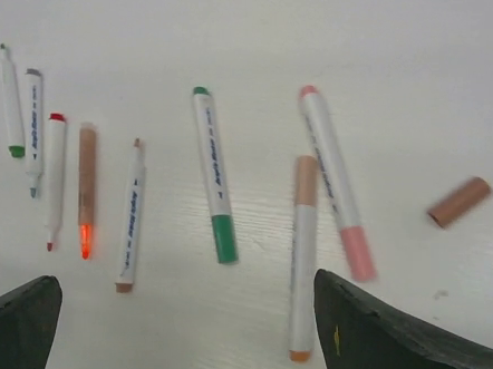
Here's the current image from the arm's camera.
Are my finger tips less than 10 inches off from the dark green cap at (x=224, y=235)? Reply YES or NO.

YES

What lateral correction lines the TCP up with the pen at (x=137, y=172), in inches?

Left: 1.6 inches

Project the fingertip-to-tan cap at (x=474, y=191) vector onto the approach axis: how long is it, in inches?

3.1 inches

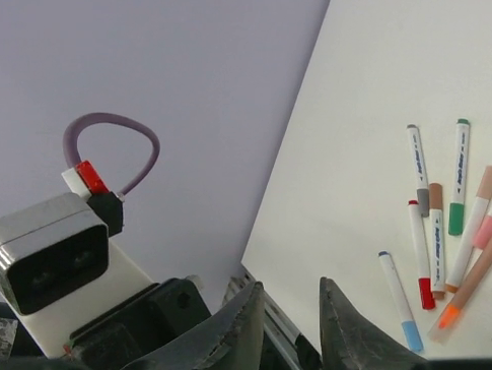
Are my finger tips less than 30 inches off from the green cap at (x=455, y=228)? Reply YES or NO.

YES

